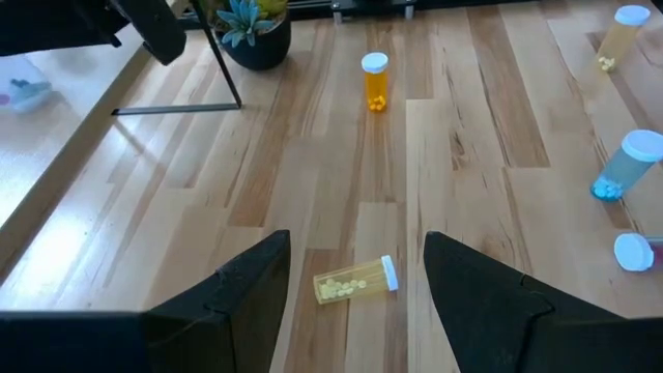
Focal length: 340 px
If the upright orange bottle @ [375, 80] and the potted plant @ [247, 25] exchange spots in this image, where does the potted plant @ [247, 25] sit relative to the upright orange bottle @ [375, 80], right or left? right
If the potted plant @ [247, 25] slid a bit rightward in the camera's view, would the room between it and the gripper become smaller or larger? smaller
